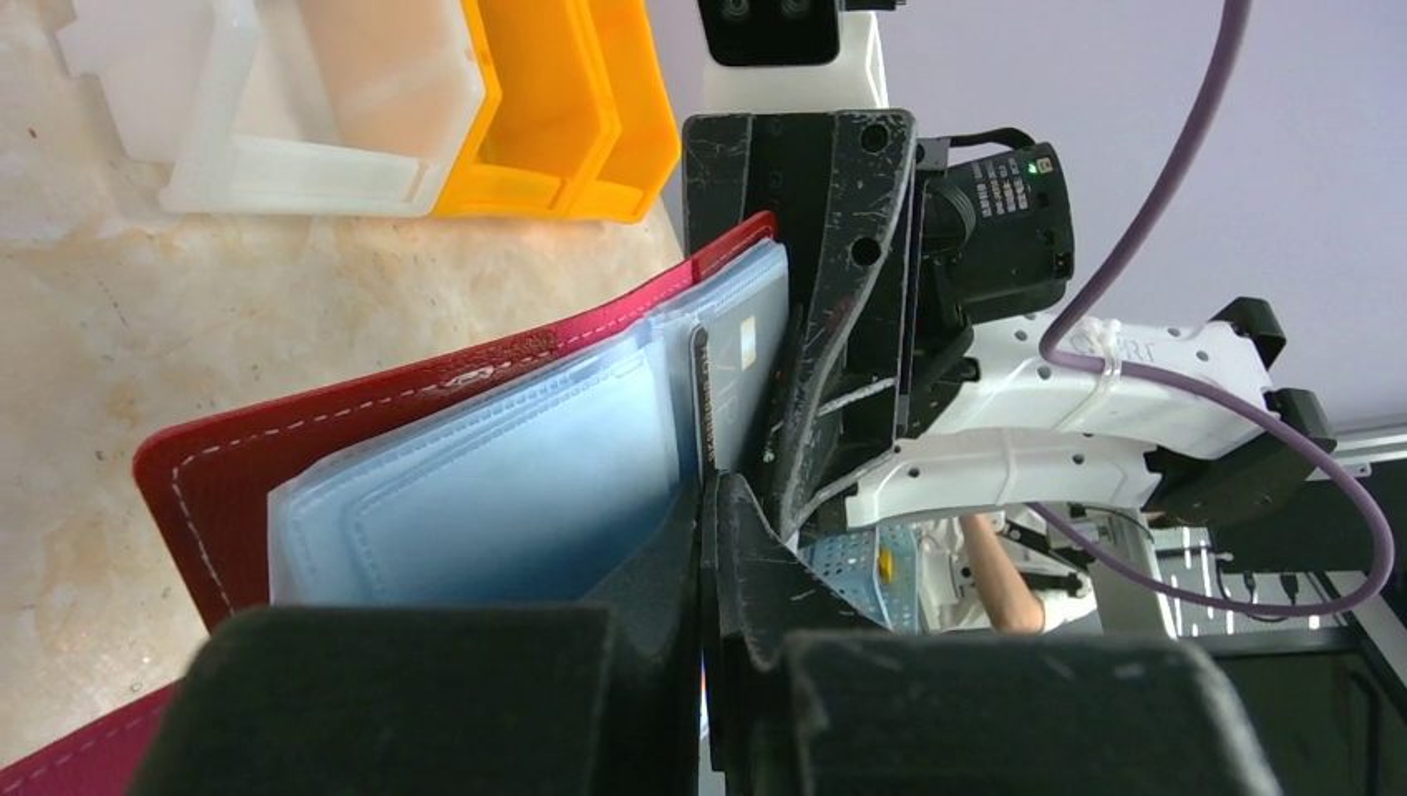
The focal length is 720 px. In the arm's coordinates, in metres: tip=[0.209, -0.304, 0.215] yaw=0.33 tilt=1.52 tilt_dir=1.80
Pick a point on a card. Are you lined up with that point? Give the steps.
Card: pixel (704, 398)
Going straight down, the gripper lands at: (138, 614)
Error right in the picture ≈ -0.012 m (measured parallel to the ground, though from here the point appears right of the landing spot)
Error up in the picture ≈ 0.015 m
Picture right, in the arm's axes = (cos(yaw), sin(yaw)) = (cos(0.33), sin(0.33)) = (0.946, 0.324)
Picture up, in the arm's axes = (-sin(yaw), cos(yaw)) = (-0.324, 0.946)
Move = error right × picture right + error up × picture up = -0.012 × (0.946, 0.324) + 0.015 × (-0.324, 0.946) = (-0.016, 0.010) m
Target = tip + move = (0.209, -0.304) + (-0.016, 0.010) = (0.193, -0.294) m
Distance to move = √((-0.016)² + 0.010²) = 0.019 m
Lined up (within 0.02 m)? 0.019 < 0.02, so yes
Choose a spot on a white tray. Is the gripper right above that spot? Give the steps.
White tray: pixel (282, 174)
Going straight down, the gripper lands at: (138, 614)
Error right in the picture ≈ -0.037 m (measured parallel to the ground, though from here the point appears right of the landing spot)
Error up in the picture ≈ 0.144 m
Picture right, in the arm's axes = (cos(yaw), sin(yaw)) = (cos(0.33), sin(0.33)) = (0.946, 0.324)
Picture up, in the arm's axes = (-sin(yaw), cos(yaw)) = (-0.324, 0.946)
Move = error right × picture right + error up × picture up = -0.037 × (0.946, 0.324) + 0.144 × (-0.324, 0.946) = (-0.082, 0.124) m
Target = tip + move = (0.209, -0.304) + (-0.082, 0.124) = (0.127, -0.180) m
Distance to move = √((-0.082)² + 0.124²) = 0.149 m
Lined up (within 0.02 m)? 0.149 ≥ 0.02, so no
